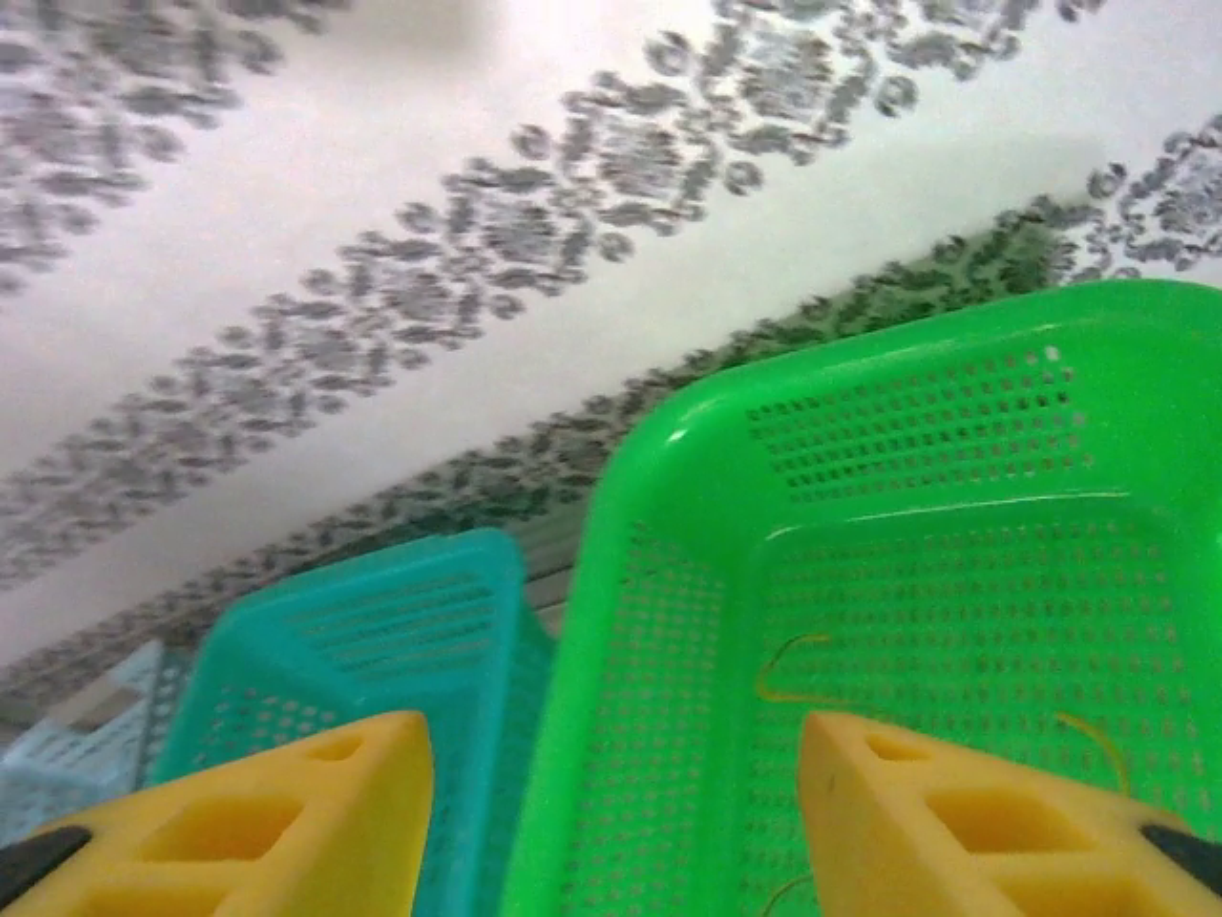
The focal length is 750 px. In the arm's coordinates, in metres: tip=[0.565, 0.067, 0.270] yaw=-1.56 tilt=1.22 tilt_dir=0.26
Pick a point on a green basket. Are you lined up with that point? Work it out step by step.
Green basket: pixel (974, 495)
Spot straight below the gripper: below the picture
Offset right in the picture ≈ 0.038 m
Offset up in the picture ≈ 0.175 m
Picture right, in the arm's axes = (cos(yaw), sin(yaw)) = (cos(-1.56), sin(-1.56)) = (0.011, -1.000)
Picture up, in the arm's axes = (-sin(yaw), cos(yaw)) = (1.000, 0.011)
Move = offset right × picture right + offset up × picture up = 0.038 × (0.011, -1.000) + 0.175 × (1.000, 0.011) = (0.175, -0.036) m
Goal = tip + move = (0.565, 0.067) + (0.175, -0.036) = (0.740, 0.031) m
Length of the move = √(0.175² + (-0.036)²) = 0.179 m
Lined up (within 0.02 m)? 0.179 ≥ 0.02, so no
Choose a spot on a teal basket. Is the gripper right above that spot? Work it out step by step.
Teal basket: pixel (422, 625)
Spot straight below the gripper: below the picture
Offset right in the picture ≈ -0.262 m
Offset up in the picture ≈ 0.176 m
Picture right, in the arm's axes = (cos(yaw), sin(yaw)) = (cos(-1.56), sin(-1.56)) = (0.011, -1.000)
Picture up, in the arm's axes = (-sin(yaw), cos(yaw)) = (1.000, 0.011)
Move = offset right × picture right + offset up × picture up = -0.262 × (0.011, -1.000) + 0.176 × (1.000, 0.011) = (0.173, 0.264) m
Goal = tip + move = (0.565, 0.067) + (0.173, 0.264) = (0.738, 0.331) m
Length of the move = √(0.173² + 0.264²) = 0.316 m
Lined up (within 0.02 m)? 0.316 ≥ 0.02, so no
